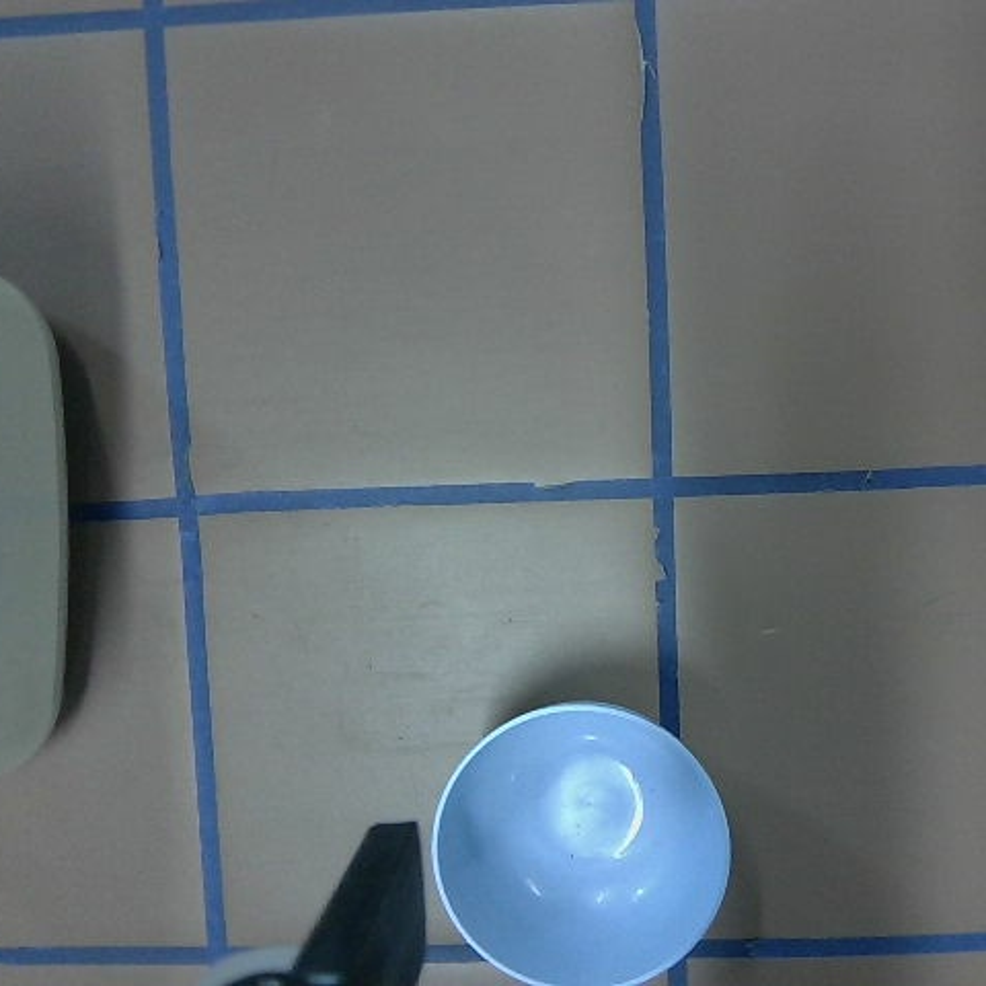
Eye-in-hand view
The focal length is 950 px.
left-right and up-down from the gripper axis to the blue bowl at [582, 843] (inches; positive means right and down)	[-1.6, 6.2]
